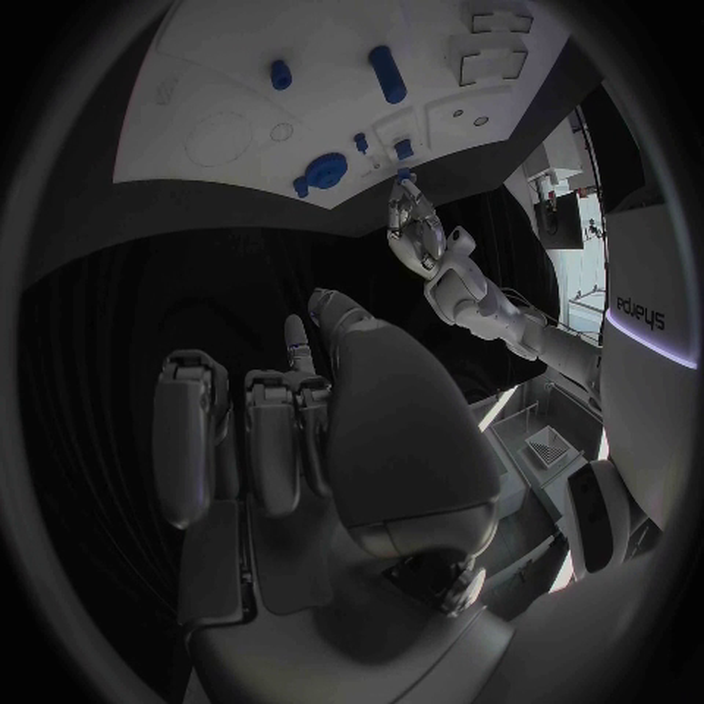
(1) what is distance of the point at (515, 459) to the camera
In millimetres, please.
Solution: 1847mm
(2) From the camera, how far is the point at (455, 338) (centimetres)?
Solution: 107.9cm
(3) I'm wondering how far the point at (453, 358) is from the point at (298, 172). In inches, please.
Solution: 45.7in
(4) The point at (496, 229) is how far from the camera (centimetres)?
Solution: 105.0cm
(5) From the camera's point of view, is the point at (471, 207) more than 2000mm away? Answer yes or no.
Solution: no
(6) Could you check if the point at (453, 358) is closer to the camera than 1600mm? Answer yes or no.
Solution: yes
